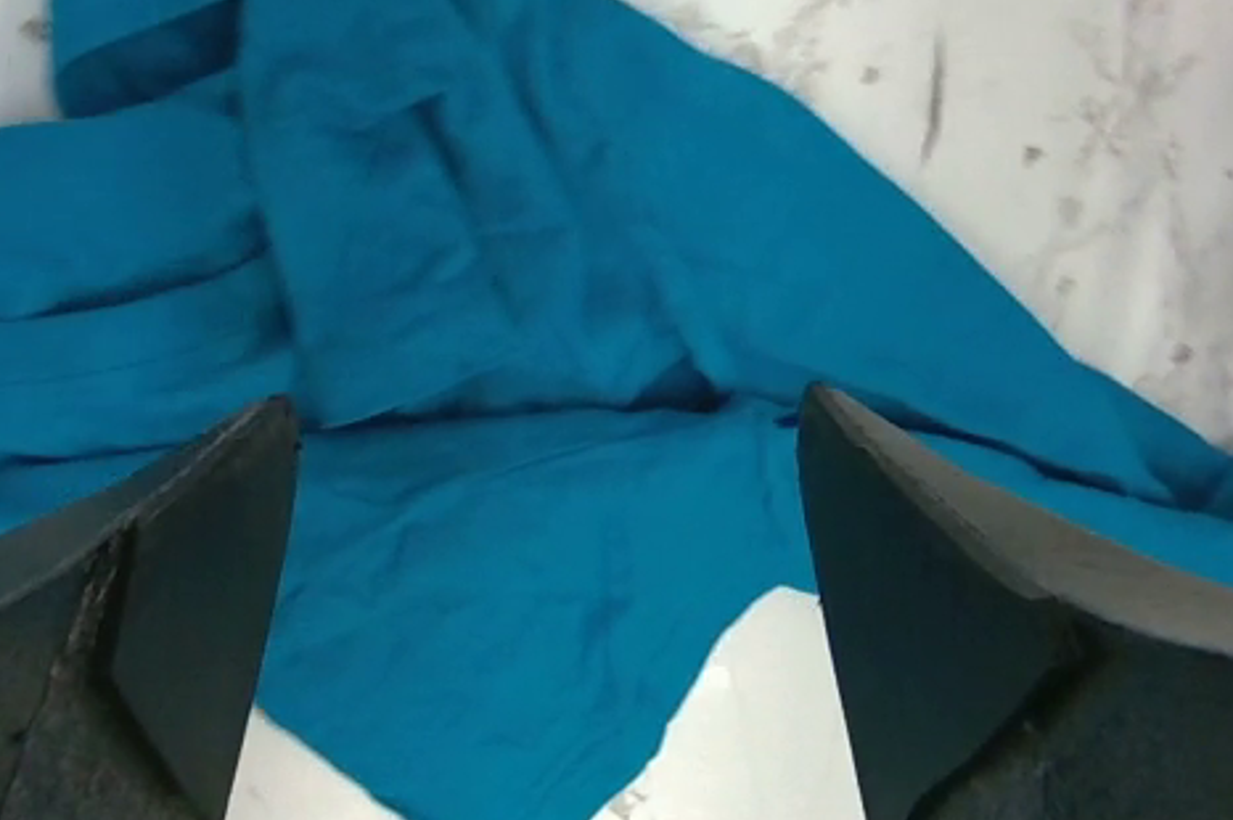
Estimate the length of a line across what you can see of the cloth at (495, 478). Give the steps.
Actual span ≈ 25.8 cm
Endpoints: (295, 731), (795, 102)
Span in pixels = √((795 - 295)² + (731 - 102)²) = 804 px
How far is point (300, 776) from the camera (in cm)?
31.8
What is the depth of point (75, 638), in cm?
8.1
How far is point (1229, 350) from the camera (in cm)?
46.3
